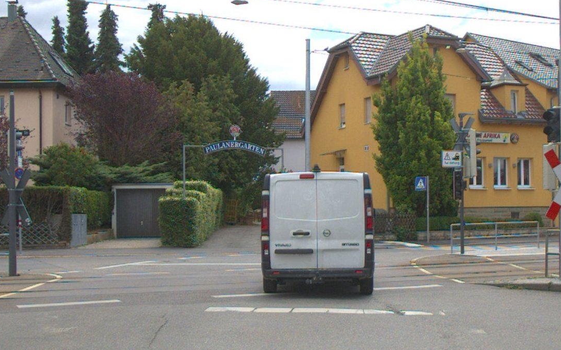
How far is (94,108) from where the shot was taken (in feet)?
149

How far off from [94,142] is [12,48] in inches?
300

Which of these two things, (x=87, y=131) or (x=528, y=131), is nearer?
(x=528, y=131)

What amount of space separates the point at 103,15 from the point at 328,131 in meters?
28.8

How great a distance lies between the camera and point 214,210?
1646 inches

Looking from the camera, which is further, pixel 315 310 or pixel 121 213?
pixel 121 213

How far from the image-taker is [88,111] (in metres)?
43.9

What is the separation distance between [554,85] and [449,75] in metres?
7.14

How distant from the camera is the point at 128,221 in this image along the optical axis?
39.3m

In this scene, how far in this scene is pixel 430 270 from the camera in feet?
64.0

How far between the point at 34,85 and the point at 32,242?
13.5 meters

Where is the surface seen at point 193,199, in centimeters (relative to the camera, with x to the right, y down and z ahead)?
(-358, 97, 3455)

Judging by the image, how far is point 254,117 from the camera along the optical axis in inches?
2134

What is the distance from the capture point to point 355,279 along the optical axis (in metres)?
13.1

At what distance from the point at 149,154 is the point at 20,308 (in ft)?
102

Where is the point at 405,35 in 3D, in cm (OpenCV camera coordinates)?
(684, -731, 4582)

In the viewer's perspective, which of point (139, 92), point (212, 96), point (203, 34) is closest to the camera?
point (139, 92)

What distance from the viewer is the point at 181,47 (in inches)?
2079

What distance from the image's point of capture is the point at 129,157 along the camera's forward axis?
42.1 metres

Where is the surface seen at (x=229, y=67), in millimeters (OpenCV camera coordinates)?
(-3263, -6545, 53594)

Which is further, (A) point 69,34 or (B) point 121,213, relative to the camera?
(A) point 69,34

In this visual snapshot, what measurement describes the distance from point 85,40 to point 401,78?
1447 inches

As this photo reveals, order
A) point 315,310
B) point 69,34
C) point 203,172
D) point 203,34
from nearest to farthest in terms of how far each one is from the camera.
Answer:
point 315,310 → point 203,172 → point 203,34 → point 69,34
